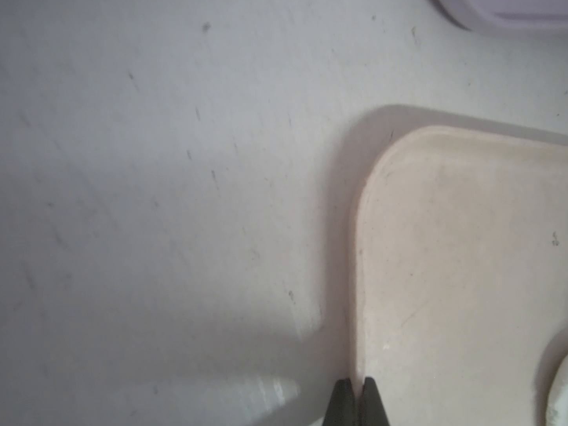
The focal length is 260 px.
[request] Estimate the distance from the camera to the beige tray at [473, 228]. Report lengths in centimeters. Round it. Write numbers in words.
[reply] ten centimetres
[request] In this photo, does point [262, 97] lie less than 5 centimetres from the point the shot was taken from?
[reply] no
[request] If you stretched a string from point [257, 359] straight to the beige tray at [473, 228], how long would it be, in centimeters? Round it. Write numbers in words.
[reply] ten centimetres
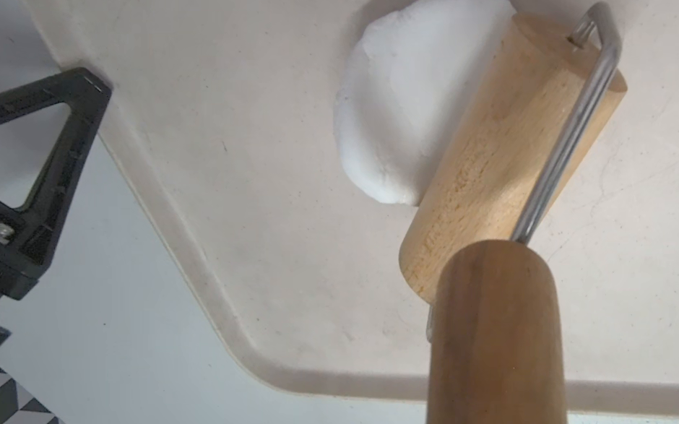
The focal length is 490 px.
[request] Estimate the distance from the camera to point [513, 116]. Report lengths in centimeters. Round it. Write numbers in words.
[reply] thirteen centimetres
[request] In this photo, does the dough at [404, 92] lie less than 29 centimetres from the point the shot was taken from?
[reply] yes
[request] If you stretched a string from point [105, 122] straight to the wooden roller at [516, 154], how long would it be, in centimeters? Round it. Write numbers in words.
[reply] twenty-two centimetres
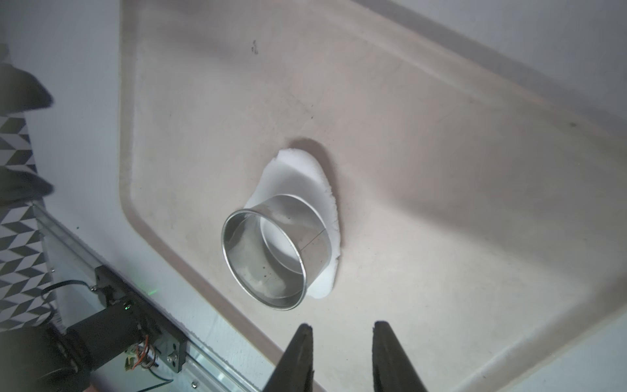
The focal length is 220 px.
[request] Estimate the distance from the camera to point [349, 179]. Report lengths in centimeters. Round it. Write numbers in words.
[reply] fifteen centimetres
[request] In this photo, does point [411, 315] lie less than 29 centimetres from the point the shot was taken from?
[reply] yes
[request] If you stretched a string from point [490, 198] straight to point [349, 179], how long would it be, in centimeters? Round it. Write numbers in words.
[reply] eight centimetres
